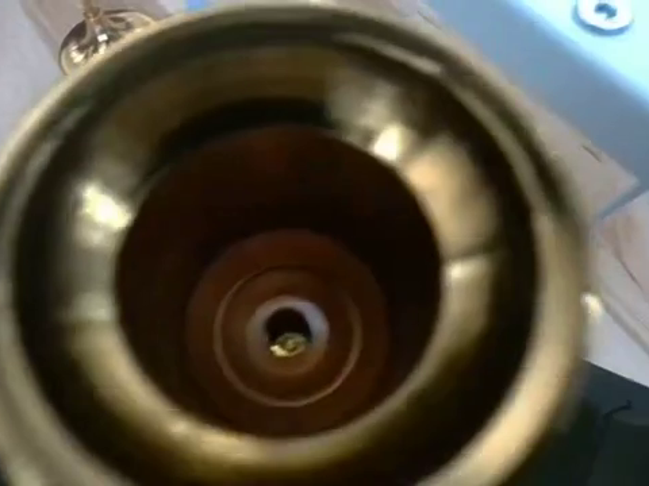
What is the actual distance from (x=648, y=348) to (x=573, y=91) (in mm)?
184

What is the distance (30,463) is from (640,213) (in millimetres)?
276

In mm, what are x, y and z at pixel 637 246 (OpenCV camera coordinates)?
(155, 2, 231)

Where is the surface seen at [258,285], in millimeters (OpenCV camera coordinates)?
(-13, 9, 89)

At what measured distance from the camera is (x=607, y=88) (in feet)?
0.250

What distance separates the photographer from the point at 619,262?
0.227 m

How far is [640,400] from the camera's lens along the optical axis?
0.063m

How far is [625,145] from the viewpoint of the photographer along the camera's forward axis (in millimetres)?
79

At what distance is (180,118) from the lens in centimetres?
6.7

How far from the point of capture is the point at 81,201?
2.43 inches

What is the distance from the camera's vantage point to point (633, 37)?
0.257 ft

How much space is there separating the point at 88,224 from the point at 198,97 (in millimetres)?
25

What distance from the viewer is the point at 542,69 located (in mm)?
82

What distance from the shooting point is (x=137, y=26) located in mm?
275

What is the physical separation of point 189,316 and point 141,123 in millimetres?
39

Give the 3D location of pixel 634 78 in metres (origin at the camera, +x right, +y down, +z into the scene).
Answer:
(0.050, -0.027, 0.075)
